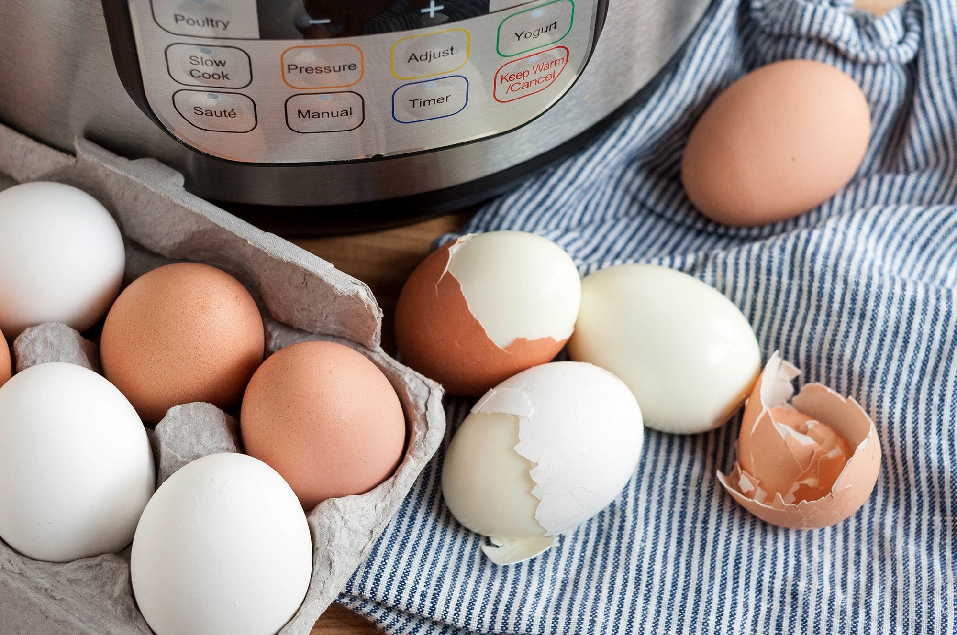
> how far away is the empty brown eggshell at (783, 455) from the camera in this shot
Answer in a sentence.
It's roughly 34.4 centimetres from the lens.
> How wide must the gripper open to fit around the white egg at (541, 457)? Answer in a sentence.
My estimate is 4.2 centimetres.
> What's the minimum gripper opening that fits around the brown egg at (775, 143)? Tell me briefly.
Probably around 4.5 centimetres.
> Tell me if the empty brown eggshell at (783, 455) is wider than 6.5 centimetres.
No
